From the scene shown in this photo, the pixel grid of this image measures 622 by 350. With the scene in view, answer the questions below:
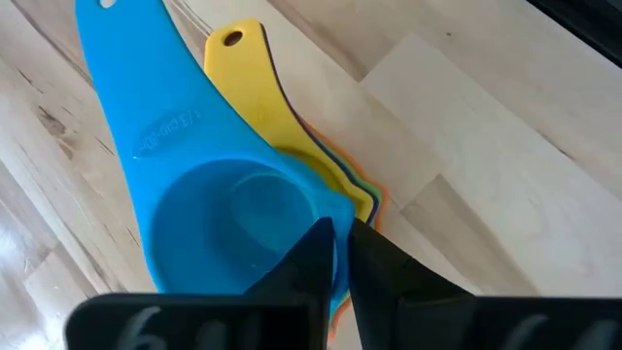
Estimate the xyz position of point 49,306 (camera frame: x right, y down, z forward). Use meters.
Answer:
(-0.187, 0.091, 0.220)

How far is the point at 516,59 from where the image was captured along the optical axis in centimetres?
17.2

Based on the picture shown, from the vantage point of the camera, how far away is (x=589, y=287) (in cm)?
15.8

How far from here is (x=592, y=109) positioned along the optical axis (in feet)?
0.536

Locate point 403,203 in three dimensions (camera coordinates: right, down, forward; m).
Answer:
(0.052, 0.015, 0.179)

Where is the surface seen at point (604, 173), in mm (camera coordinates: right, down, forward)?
(150, -2, 160)

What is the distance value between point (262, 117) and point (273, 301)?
106 millimetres

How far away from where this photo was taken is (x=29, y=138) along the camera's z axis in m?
0.235

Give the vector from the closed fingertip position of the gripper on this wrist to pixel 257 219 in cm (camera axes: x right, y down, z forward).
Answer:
(-3.3, -0.2, 1.7)

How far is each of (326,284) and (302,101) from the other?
14.7 cm

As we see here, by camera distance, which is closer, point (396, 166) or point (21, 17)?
point (396, 166)

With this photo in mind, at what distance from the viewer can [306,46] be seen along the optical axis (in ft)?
0.647

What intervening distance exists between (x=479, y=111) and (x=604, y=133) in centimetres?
6.1

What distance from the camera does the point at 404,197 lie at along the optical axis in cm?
17.9

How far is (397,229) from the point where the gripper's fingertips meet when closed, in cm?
7.9

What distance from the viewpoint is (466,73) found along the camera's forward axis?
0.177 m

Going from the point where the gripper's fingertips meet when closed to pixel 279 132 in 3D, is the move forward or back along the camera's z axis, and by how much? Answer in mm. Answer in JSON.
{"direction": "forward", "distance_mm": 20}

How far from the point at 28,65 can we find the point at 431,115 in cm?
29.7

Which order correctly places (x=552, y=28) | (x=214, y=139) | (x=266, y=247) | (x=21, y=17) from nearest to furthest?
1. (x=214, y=139)
2. (x=266, y=247)
3. (x=552, y=28)
4. (x=21, y=17)

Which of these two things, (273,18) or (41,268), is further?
(41,268)

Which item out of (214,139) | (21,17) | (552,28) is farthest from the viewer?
(21,17)

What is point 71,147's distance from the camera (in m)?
0.227

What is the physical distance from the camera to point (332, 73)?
19.2 centimetres

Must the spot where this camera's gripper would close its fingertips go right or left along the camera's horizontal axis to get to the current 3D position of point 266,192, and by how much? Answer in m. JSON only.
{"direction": "left", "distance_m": 0.028}

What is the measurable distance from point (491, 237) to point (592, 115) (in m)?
0.082

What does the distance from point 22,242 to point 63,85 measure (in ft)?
0.394
